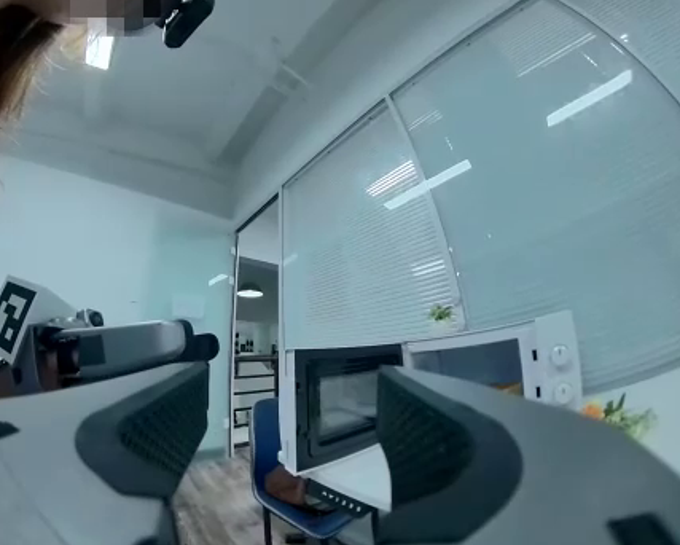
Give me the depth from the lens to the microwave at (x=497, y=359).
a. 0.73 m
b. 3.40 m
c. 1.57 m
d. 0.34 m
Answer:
a.
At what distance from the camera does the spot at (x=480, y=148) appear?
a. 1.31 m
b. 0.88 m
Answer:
b.
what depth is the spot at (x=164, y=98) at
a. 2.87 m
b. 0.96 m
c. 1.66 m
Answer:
c.
